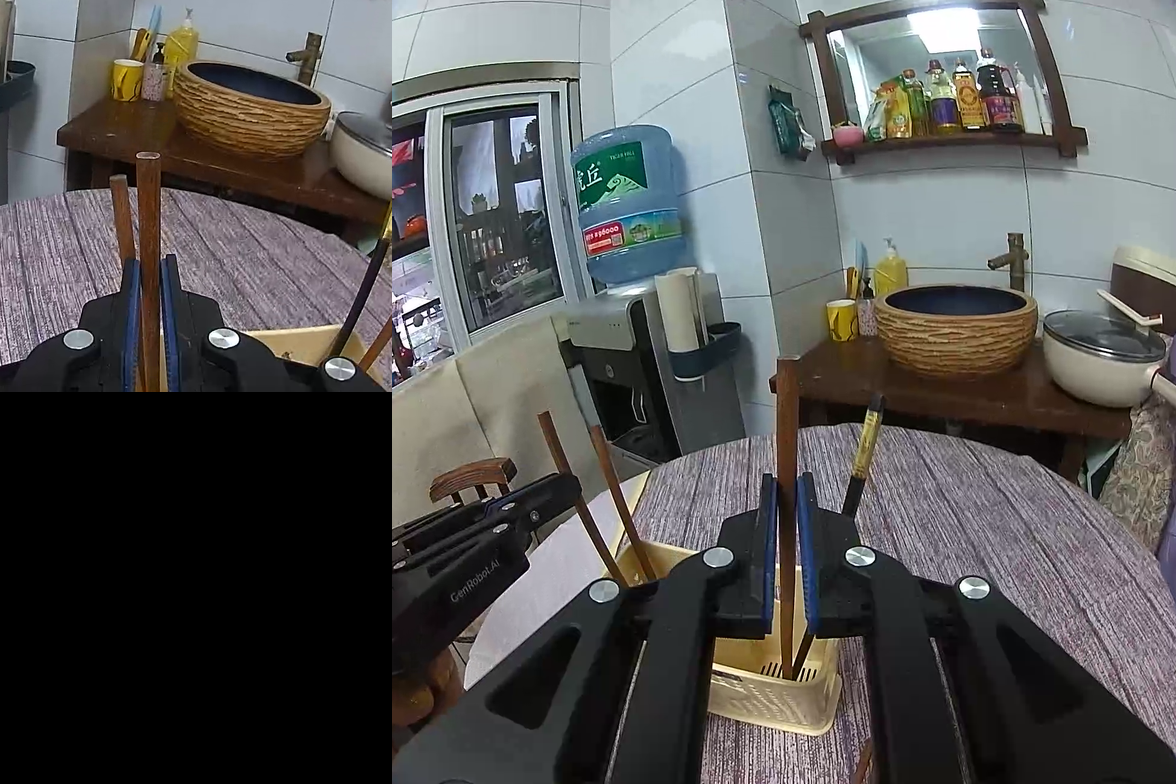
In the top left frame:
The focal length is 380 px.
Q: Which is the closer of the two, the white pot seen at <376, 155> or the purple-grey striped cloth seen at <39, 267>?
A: the purple-grey striped cloth
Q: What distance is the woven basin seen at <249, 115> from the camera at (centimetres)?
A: 71.5 centimeters
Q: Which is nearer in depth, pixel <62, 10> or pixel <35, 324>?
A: pixel <35, 324>
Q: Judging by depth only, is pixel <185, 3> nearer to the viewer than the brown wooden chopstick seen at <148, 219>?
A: no
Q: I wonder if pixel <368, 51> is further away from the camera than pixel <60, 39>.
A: yes
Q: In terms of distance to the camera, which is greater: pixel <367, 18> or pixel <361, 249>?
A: pixel <367, 18>
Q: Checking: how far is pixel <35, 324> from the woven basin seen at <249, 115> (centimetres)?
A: 54.6 centimeters
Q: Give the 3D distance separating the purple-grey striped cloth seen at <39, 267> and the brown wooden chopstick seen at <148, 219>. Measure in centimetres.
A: 33.2 centimeters
